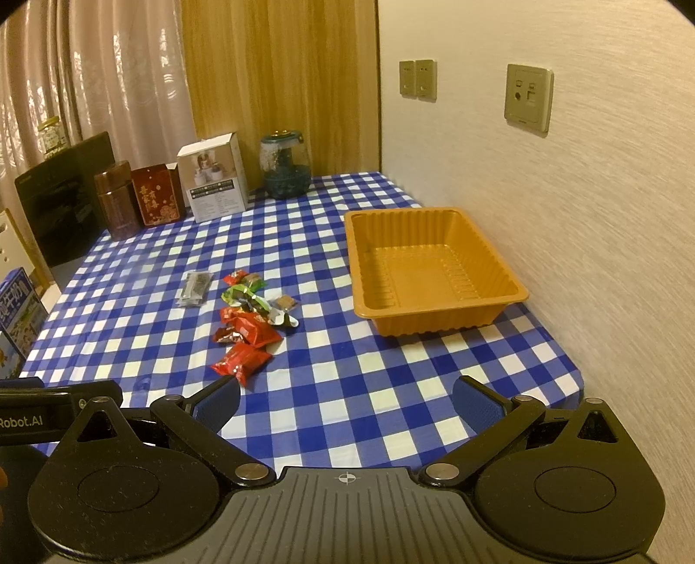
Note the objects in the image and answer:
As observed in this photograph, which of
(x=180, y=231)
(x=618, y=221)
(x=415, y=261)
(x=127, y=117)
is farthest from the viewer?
(x=127, y=117)

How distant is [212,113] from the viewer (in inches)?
27.15

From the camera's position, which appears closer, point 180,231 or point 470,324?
point 470,324

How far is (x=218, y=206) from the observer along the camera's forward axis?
72.4 cm

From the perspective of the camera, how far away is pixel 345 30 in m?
0.632

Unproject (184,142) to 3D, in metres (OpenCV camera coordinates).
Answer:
(-0.841, -0.822, 1.400)

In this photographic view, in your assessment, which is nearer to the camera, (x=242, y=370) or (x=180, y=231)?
(x=242, y=370)

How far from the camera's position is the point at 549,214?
35.1 cm

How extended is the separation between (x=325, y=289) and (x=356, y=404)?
209 millimetres

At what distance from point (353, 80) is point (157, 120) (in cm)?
118.8

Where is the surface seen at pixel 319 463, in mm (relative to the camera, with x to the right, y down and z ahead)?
(-26, 156, 282)

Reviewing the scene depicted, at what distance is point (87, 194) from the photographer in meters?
0.784

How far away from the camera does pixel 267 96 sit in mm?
704

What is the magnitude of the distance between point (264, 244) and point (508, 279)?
17.52 inches

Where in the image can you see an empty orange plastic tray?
(435, 300)

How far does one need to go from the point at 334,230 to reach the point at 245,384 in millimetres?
384

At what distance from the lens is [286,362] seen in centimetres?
38.4

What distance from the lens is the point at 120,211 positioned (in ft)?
2.177
